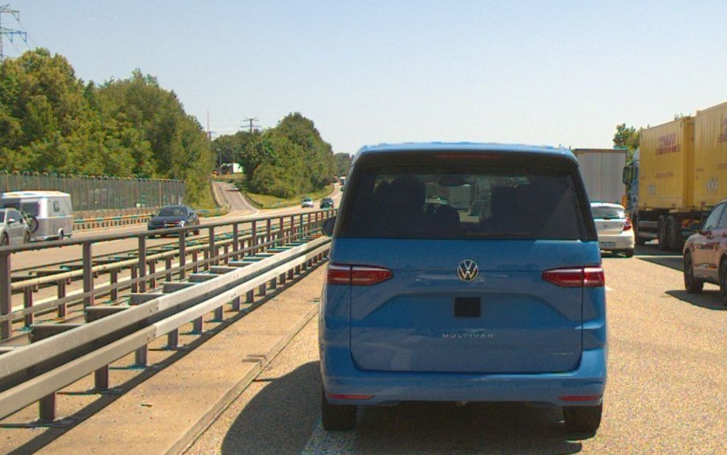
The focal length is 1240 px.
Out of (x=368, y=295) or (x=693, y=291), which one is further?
(x=693, y=291)

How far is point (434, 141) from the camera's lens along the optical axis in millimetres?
8240

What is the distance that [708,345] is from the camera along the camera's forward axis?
13.2 metres

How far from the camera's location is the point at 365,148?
26.2 feet

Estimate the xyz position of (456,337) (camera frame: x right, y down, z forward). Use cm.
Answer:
(58, 64, 765)

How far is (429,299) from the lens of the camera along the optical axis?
773 centimetres

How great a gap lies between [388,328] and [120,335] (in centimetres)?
205

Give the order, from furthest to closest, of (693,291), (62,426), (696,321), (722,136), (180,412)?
(722,136) > (693,291) > (696,321) > (180,412) > (62,426)

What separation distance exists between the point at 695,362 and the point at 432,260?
5.17m

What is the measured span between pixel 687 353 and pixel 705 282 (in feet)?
29.5

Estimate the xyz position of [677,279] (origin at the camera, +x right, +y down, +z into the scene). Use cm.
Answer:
(625, 100, 2449)

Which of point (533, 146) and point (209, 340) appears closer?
point (533, 146)

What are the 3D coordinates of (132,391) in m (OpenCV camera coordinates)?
(-1.72, 1.17, 9.54)

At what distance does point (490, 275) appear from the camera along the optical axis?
767 centimetres

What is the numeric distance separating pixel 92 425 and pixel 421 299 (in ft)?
7.50

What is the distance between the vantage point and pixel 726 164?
103 feet

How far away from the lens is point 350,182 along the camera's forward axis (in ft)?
25.7

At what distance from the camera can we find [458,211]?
25.8 feet

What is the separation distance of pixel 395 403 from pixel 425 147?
4.97 feet

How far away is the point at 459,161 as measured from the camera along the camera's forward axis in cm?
772

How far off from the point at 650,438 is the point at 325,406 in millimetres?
2490

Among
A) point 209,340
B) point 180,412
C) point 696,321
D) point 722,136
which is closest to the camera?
point 180,412

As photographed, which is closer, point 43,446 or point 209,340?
point 43,446
